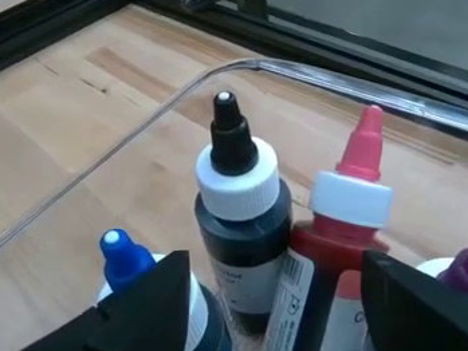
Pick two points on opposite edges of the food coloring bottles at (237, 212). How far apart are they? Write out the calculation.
Physical size ≈ 3.2 cm
Edges: (195, 212), (290, 212)
Size in pixels = 290 - 195 = 95 px
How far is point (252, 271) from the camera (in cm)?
15.4
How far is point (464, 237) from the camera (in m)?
0.224
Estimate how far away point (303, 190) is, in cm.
25.8
